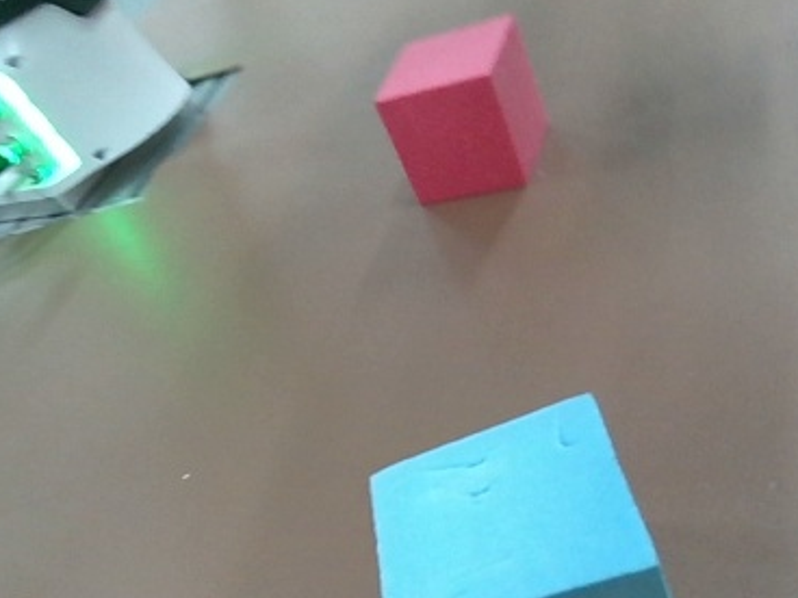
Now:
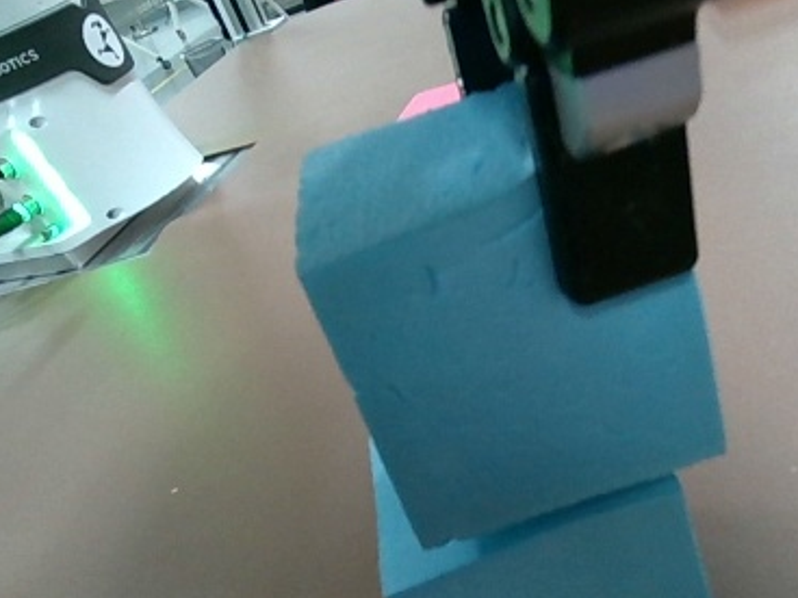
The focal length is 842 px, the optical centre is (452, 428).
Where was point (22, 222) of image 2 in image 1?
[9, 164]
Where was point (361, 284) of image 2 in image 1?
moved
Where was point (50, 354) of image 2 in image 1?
[52, 313]
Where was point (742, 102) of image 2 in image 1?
[745, 46]
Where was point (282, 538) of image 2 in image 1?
[292, 533]
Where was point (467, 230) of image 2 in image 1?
moved
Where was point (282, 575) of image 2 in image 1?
[294, 573]
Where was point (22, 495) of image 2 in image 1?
[40, 473]
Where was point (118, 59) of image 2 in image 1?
out of view
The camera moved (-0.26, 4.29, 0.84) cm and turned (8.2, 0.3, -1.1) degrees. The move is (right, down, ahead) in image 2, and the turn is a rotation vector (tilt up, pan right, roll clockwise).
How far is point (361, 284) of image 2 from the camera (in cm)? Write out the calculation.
In image 1: it moved, so can't triangulate
Estimated depth ≈ 12.7 cm
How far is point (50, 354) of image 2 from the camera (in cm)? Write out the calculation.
In image 1: (52, 313)
Lens distortion: small
Corrected for the turn = (52, 313) rotated by (-8.2, -0.3, 1.1) degrees = (52, 426)
Parallax in y = 426 - 354 = 72 px
Pixels from centre = 426 - 428 = -2 px
Depth = (focal length · move down - pixels from centre · move ahead) / parallax = (842 · 4.29 - (-2) · 0.84) / 72 = (3612.18 - (-1.68)) / 72 = 3613.86 / 72 = 50.2 cm
